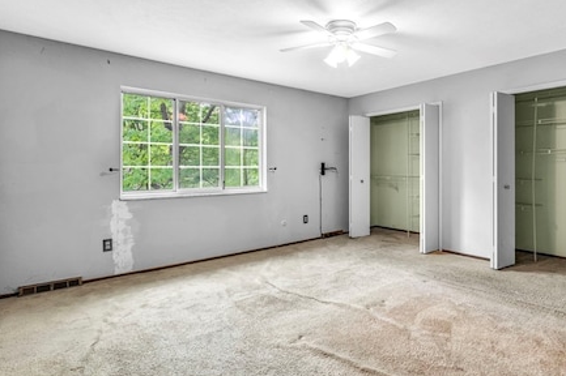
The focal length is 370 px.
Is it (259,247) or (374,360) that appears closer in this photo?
(374,360)

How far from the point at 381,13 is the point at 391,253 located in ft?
10.9

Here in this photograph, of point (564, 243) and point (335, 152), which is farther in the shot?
point (335, 152)

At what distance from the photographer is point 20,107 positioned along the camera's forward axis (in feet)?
13.1

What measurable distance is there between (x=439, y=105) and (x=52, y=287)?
5.16 m

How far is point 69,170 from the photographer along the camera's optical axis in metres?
4.26

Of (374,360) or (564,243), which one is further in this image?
(564,243)

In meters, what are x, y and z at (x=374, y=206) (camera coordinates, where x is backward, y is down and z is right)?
(-7.49, 0.38, 1.90)

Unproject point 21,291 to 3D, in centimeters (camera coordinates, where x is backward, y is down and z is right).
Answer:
(-405, 99, -250)

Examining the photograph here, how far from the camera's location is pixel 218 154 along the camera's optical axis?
5.38 meters

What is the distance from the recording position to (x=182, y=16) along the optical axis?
3.30m

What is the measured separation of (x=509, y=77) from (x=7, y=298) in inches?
234

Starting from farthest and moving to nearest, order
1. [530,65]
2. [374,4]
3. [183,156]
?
1. [183,156]
2. [530,65]
3. [374,4]

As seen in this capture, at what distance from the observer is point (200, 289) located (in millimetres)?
3994

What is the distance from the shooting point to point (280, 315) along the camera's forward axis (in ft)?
10.5

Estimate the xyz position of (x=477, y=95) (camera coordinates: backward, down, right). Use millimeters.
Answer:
(-4659, -1235, 2616)

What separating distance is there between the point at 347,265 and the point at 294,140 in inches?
91.8

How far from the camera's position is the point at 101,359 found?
2.65 meters

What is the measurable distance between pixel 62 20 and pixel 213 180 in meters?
2.51

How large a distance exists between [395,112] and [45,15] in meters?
4.90

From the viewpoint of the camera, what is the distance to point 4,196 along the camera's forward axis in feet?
13.0

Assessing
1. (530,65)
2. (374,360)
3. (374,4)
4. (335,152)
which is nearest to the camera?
(374,360)

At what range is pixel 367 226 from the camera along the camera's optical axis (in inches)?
257
